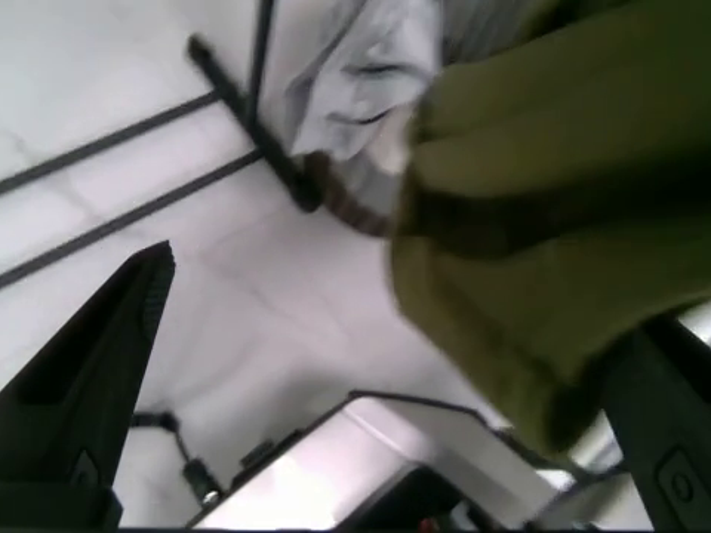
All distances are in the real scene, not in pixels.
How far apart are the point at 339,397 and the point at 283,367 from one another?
104 mm

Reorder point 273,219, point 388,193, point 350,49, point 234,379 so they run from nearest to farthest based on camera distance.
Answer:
point 350,49 < point 388,193 < point 234,379 < point 273,219

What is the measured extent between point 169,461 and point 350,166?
1.619 ft

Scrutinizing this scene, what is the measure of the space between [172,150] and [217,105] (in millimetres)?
125

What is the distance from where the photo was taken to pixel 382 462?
1.692 ft

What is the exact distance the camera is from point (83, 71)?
0.831 m

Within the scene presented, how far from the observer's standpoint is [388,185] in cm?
62.1

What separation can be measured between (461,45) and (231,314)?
636mm

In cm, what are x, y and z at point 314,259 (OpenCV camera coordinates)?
(-7.1, -1.2, 84.4)

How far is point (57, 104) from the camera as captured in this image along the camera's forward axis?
797mm

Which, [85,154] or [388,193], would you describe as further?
[85,154]

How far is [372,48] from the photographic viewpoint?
0.425m

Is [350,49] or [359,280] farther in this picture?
[359,280]

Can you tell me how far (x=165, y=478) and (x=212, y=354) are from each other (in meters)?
0.189

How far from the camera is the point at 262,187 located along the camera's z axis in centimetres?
86.0

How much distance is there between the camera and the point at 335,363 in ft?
2.602

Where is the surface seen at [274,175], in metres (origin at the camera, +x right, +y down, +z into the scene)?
(-0.147, -0.168, 0.872)

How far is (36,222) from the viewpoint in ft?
2.374

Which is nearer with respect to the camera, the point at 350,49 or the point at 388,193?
the point at 350,49

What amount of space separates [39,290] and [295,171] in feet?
1.508

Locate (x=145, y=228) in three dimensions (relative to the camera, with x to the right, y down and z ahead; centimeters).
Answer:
(-34.7, -6.3, 77.2)

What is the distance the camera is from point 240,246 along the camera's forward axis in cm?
81.1

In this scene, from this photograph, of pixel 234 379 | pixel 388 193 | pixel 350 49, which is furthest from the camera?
pixel 234 379
